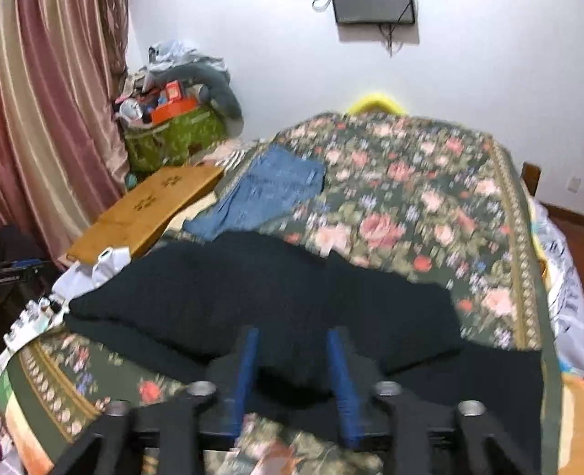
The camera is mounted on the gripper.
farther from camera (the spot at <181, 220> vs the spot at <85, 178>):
The spot at <85, 178>
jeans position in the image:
<271, 191>
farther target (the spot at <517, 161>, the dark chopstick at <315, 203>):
No dark chopstick in view
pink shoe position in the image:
Not in this picture
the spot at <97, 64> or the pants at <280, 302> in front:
The pants at <280, 302>
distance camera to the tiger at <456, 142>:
Tiger not found
